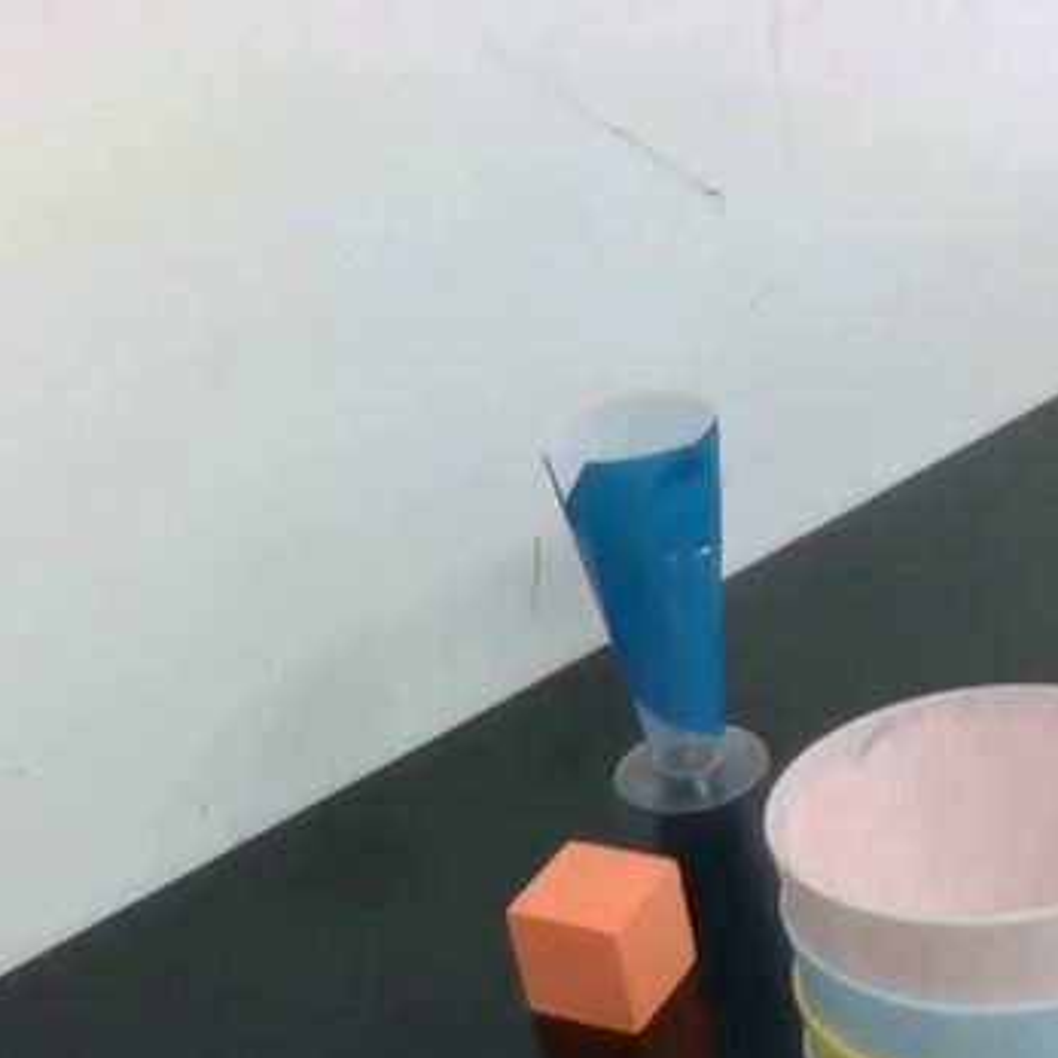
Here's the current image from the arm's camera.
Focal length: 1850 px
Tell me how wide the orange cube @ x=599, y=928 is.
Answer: 5.4 cm.
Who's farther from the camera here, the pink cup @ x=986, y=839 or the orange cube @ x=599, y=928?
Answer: The orange cube.
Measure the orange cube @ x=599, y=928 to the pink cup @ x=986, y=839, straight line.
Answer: 15.1 cm.
